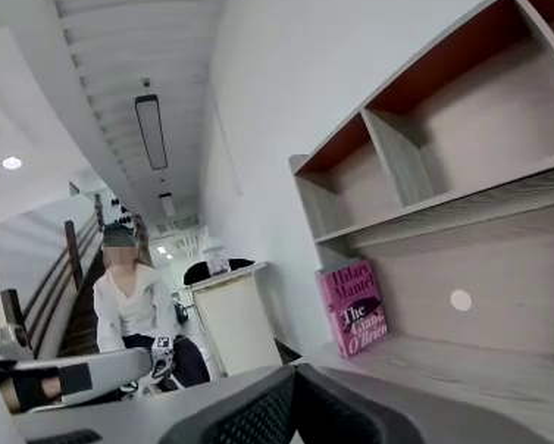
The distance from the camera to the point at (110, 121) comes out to 1971mm.
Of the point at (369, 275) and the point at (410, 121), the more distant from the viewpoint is the point at (369, 275).
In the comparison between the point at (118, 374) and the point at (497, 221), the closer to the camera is the point at (118, 374).
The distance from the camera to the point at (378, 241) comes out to 561mm.
